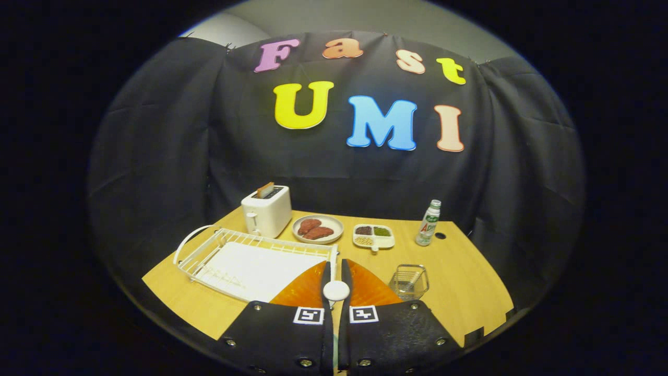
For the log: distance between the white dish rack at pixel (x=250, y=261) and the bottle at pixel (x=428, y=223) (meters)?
around 0.578 metres
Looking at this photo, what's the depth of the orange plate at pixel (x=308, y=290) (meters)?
around 0.089 metres
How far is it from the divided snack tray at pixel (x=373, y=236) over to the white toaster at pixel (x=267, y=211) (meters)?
around 0.379 metres
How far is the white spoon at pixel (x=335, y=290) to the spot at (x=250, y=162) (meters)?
around 0.905 metres
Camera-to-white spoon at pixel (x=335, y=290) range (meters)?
around 0.088 metres
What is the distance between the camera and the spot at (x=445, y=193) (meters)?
around 0.785 metres
